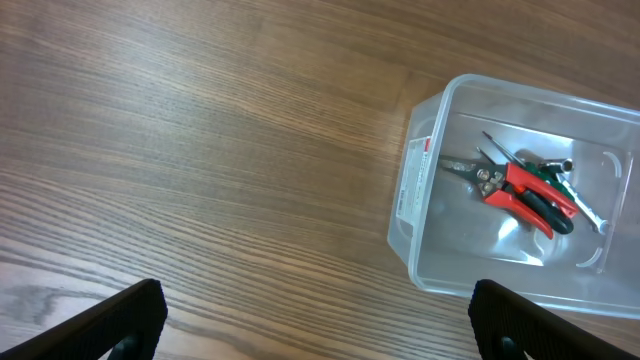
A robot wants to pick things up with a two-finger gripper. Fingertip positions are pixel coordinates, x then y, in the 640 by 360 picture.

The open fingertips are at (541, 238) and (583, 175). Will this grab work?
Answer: No

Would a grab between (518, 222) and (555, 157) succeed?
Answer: Yes

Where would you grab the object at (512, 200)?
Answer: [[515, 221], [551, 153]]

